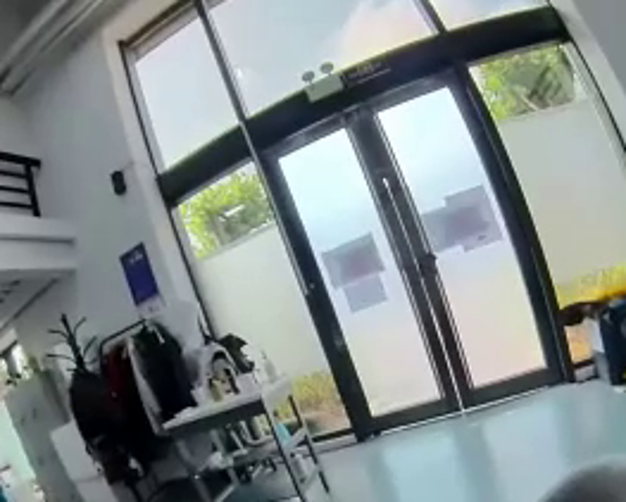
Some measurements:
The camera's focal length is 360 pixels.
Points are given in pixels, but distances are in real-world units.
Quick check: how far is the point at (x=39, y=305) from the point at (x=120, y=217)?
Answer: 142 cm
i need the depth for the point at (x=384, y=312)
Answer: 257 cm
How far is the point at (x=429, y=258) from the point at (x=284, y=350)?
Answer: 131 cm
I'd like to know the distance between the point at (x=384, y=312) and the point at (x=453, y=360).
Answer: 61 cm
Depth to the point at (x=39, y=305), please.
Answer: 324 cm
